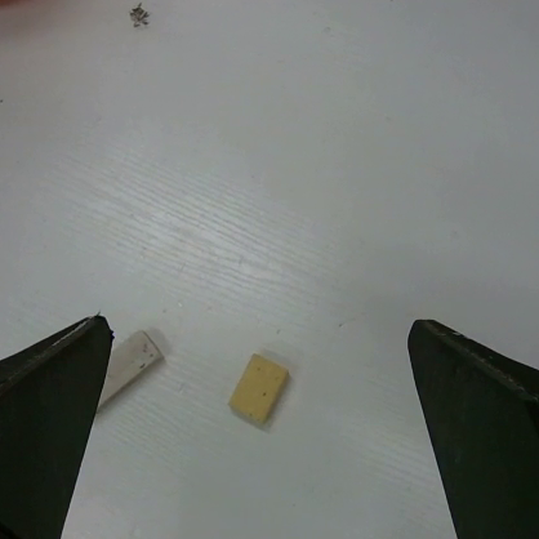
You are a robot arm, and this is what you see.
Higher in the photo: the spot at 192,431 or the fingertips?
the fingertips
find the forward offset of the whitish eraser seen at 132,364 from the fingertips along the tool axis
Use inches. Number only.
2.4
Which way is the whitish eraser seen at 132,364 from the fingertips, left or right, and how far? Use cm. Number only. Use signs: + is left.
7.0
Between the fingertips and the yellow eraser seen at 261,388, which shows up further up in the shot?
the fingertips
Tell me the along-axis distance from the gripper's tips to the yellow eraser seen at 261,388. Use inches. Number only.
1.8
